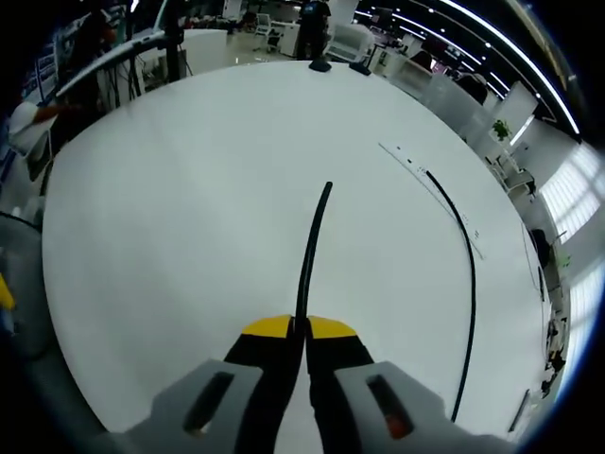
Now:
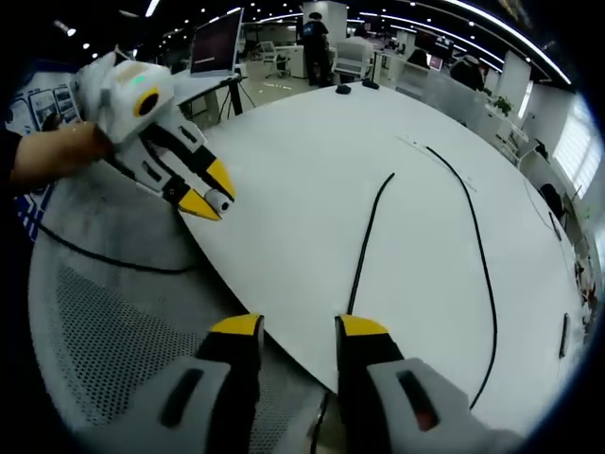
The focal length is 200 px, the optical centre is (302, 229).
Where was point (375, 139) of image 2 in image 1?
[341, 144]
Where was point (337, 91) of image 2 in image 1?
[313, 66]
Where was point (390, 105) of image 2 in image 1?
[380, 98]
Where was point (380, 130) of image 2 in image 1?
[354, 130]
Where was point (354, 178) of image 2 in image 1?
[262, 240]
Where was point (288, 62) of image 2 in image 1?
[281, 39]
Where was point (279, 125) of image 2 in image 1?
[190, 105]
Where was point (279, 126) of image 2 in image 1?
[188, 106]
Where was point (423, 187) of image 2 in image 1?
[408, 267]
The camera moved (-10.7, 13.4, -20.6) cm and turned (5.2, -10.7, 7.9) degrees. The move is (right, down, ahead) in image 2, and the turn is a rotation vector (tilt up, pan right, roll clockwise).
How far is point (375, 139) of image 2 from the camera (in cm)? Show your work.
Same point in image 1: (341, 144)
Lens distortion: too large to triangulate
Depth ≈ 48.6 cm
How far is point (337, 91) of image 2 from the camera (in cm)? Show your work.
Same point in image 1: (313, 66)
Lens distortion: too large to triangulate
Depth ≈ 72.3 cm
